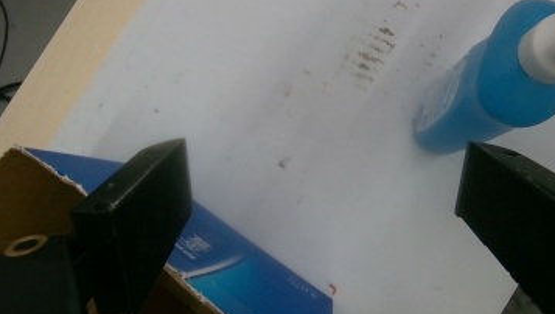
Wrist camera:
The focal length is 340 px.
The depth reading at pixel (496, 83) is 181 millimetres.
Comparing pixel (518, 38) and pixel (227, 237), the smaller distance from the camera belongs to pixel (518, 38).
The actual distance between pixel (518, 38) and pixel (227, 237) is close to 271 millimetres.
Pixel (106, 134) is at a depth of 391 millimetres.
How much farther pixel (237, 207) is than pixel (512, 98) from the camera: 184 millimetres.
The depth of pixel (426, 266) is 328 millimetres.
